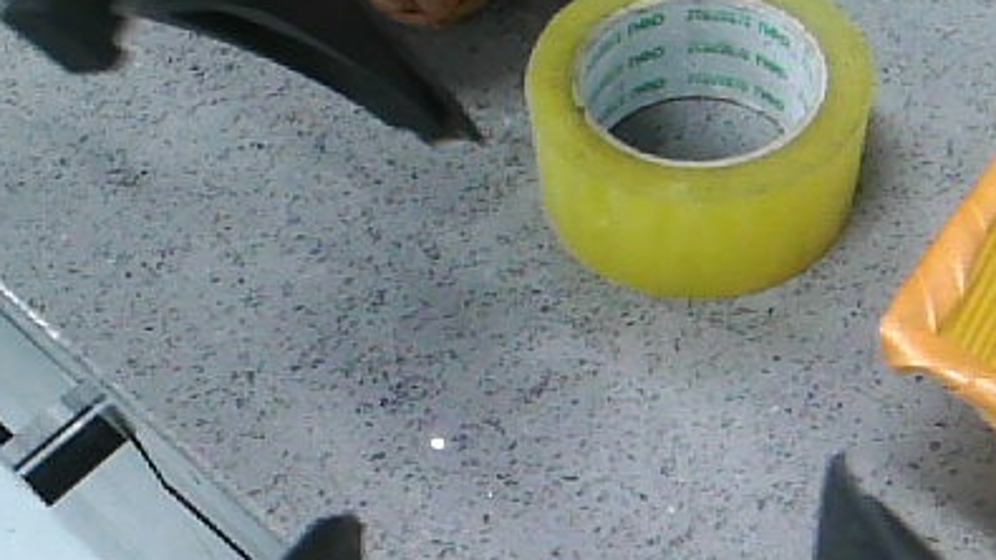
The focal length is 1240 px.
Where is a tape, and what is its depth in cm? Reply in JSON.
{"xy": [727, 34], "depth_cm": 43.3}
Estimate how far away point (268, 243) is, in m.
0.43
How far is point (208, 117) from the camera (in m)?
0.47
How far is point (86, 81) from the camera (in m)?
0.48
